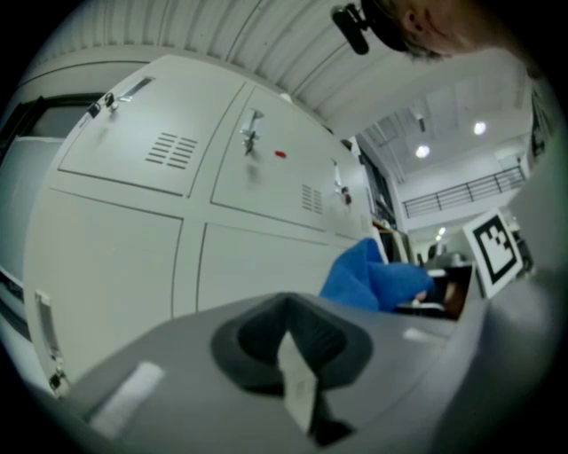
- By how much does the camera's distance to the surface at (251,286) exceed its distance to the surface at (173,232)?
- 45 millimeters
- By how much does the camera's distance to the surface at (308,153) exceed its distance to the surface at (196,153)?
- 173 millimeters
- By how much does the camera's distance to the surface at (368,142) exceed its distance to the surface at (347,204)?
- 3014 millimeters
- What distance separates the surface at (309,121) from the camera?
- 416 millimeters
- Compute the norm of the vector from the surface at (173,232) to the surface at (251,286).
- 133 millimeters
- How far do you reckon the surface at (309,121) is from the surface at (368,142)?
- 4502 millimeters
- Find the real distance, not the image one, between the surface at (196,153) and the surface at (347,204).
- 375 millimeters
